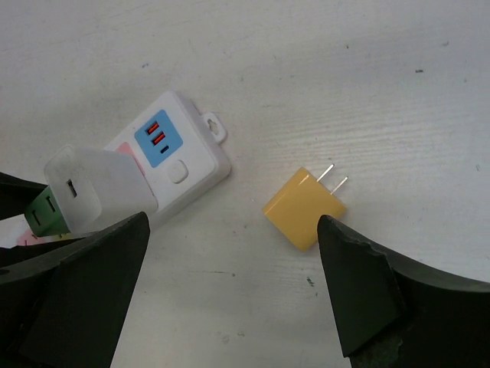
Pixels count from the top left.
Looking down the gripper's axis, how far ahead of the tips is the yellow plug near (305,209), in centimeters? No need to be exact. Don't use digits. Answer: Three centimetres
